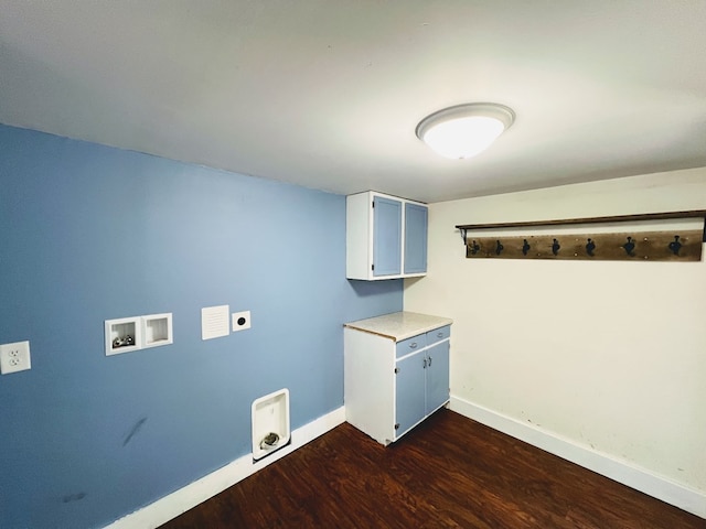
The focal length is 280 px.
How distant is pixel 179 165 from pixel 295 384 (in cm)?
181

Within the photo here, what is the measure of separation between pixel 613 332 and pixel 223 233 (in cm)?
286

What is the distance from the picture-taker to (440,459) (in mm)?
2205

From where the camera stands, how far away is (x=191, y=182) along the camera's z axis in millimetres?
1780

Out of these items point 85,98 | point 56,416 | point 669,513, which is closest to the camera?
point 85,98

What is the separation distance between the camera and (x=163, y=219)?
5.49 feet

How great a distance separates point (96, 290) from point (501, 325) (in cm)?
296

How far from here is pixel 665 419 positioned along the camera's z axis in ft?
6.12

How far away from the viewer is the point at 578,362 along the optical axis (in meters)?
2.19

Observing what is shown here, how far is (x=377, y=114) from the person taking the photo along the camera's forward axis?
3.75 ft

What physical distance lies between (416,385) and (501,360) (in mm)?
825

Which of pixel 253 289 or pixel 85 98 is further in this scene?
pixel 253 289

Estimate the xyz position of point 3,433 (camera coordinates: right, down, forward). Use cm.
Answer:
(-156, 75, 126)

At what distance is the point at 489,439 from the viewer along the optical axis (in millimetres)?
2463

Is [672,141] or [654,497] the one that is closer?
[672,141]

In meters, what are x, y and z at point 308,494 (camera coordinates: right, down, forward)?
(-0.30, 1.52, 1.87)

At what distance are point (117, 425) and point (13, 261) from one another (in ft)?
3.15

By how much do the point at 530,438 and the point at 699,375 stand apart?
3.96 ft

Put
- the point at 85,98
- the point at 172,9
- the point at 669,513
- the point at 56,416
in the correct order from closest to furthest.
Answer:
1. the point at 172,9
2. the point at 85,98
3. the point at 56,416
4. the point at 669,513

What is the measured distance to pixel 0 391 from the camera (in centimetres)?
125

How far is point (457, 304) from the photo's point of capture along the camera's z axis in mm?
2902

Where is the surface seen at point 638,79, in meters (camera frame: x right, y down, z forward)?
(0.93, -0.60, 0.92)

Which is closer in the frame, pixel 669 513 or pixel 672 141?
pixel 672 141
